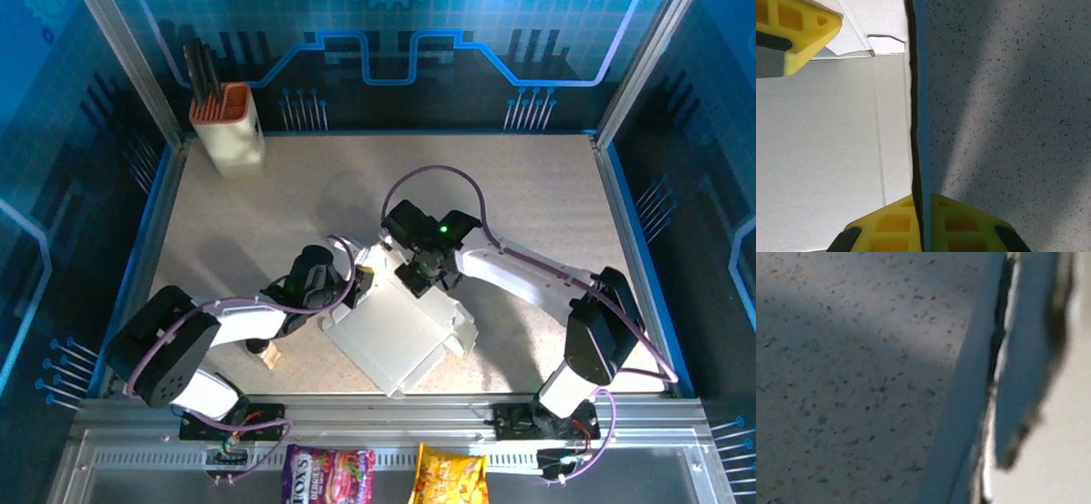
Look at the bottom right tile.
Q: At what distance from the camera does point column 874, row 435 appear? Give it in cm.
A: 18.8 cm
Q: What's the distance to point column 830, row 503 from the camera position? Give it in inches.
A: 6.6 in
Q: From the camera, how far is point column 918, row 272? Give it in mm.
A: 246 mm
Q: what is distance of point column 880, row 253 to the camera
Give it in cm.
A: 24.9 cm
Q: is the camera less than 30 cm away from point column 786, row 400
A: yes
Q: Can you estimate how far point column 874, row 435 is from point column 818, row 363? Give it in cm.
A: 4.2 cm
